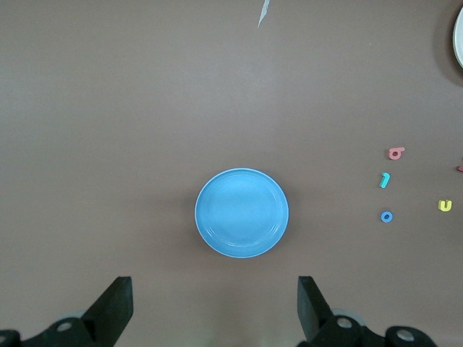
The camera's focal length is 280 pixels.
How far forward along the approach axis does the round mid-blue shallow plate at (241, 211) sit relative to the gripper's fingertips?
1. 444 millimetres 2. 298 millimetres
1. 444 millimetres
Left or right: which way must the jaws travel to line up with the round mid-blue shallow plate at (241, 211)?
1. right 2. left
1. right
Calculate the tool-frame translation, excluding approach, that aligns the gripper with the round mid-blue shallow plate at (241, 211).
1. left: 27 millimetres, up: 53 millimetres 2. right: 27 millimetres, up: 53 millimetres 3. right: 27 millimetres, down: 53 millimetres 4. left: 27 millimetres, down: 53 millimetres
3. right: 27 millimetres, down: 53 millimetres
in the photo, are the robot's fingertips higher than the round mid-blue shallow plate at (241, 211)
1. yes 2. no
2. no
